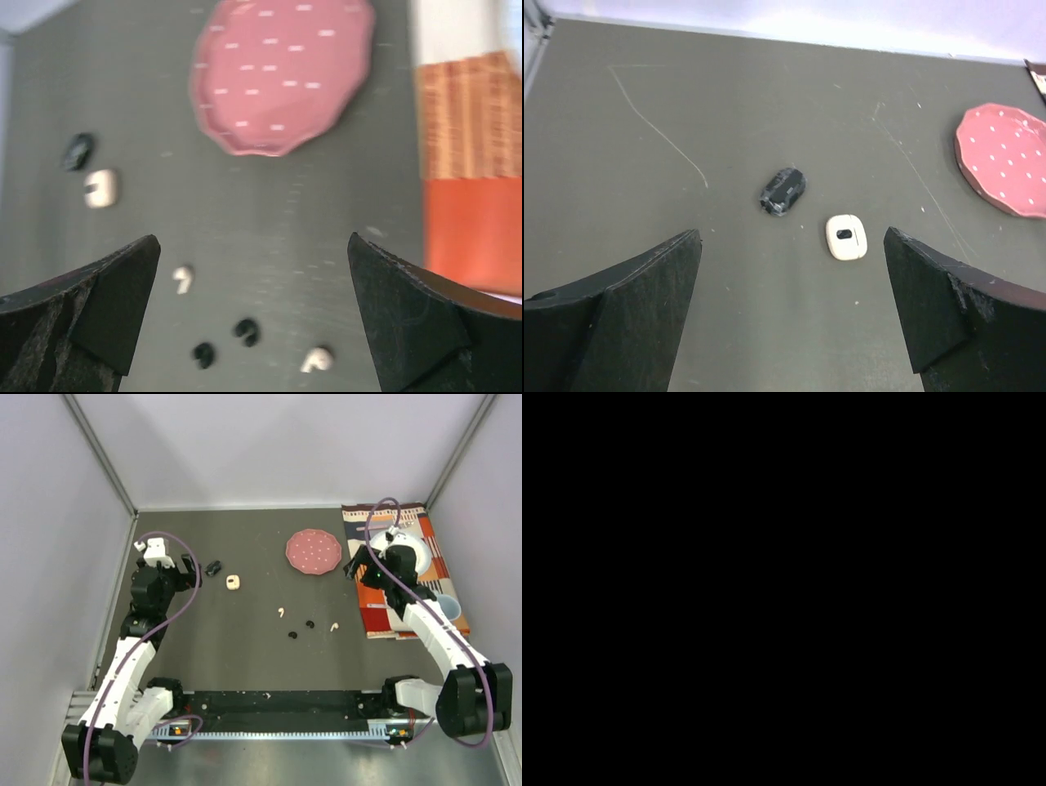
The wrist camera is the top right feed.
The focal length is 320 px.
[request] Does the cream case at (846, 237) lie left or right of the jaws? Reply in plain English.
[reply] The cream case at (846, 237) lies to the gripper's right.
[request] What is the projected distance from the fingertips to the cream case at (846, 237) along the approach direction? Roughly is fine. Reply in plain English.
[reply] Projected onto the approach axis, the distance from the fingertips to the cream case at (846, 237) comes to 0.12 m.
